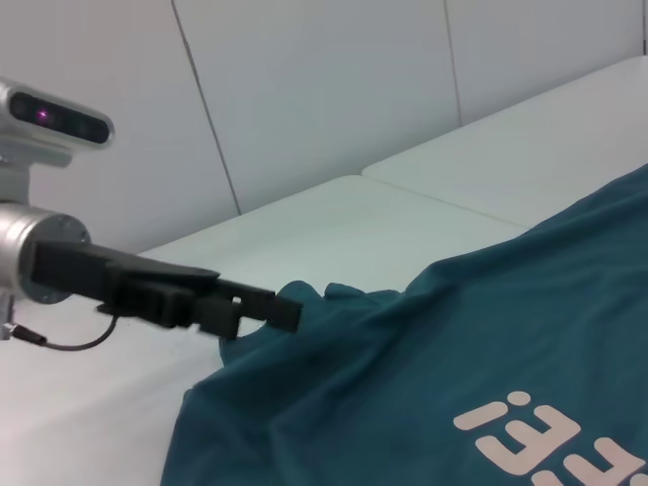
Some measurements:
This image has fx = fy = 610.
At what distance from the camera does point x=163, y=69 appear? Answer in cm. 77.4 cm
Given point x=252, y=147 and point x=90, y=435, return the one farther from the camera. Point x=252, y=147
Of the two, point x=527, y=470 and point x=259, y=37, which one is farther back? Point x=259, y=37
What distance is there between point x=315, y=95 and point x=62, y=184? Answer in cm. 35.7 cm
What's the z-distance of point x=62, y=184 from the camera? Answer in cm. 76.8 cm
Between point x=252, y=147 and point x=259, y=37, how far is it? Answer in cm. 14.5 cm
